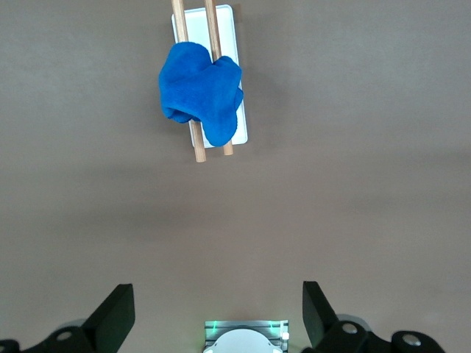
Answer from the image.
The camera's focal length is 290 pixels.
how far sideways is the towel at pixel (x=199, y=92) from the tool tip It's 0.035 m left.
how far sideways is the rods at pixel (x=199, y=143) from the tool tip It's 0.047 m left.
i need the depth for the towel at pixel (x=199, y=92) I'd say 0.329 m.
wrist cam: the towel at pixel (x=199, y=92) above or below the jaws' center line, how far Move 0.148 m up.
The rods at pixel (x=199, y=143) — how far ahead of the fingertips along the approach axis? 0.265 m in the pointing direction.
